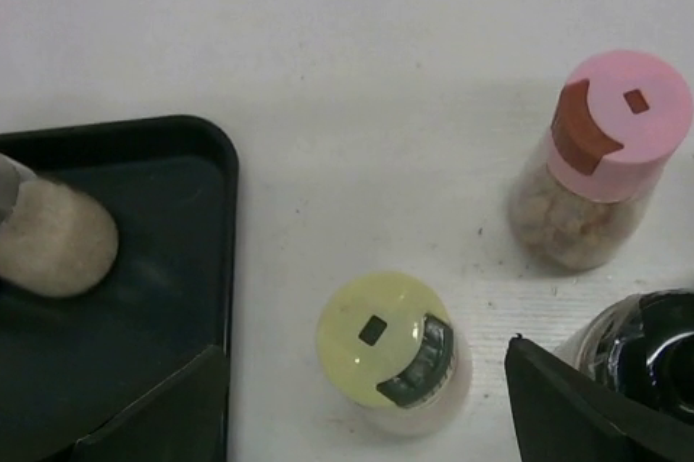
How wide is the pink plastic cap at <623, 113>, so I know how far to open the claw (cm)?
approx. 4.3 centimetres
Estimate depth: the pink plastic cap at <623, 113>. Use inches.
approx. 7.9 inches
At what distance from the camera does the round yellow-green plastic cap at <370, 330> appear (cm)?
approx. 19.1 centimetres
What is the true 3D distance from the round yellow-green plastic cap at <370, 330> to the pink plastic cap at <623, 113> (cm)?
approx. 11.8 centimetres
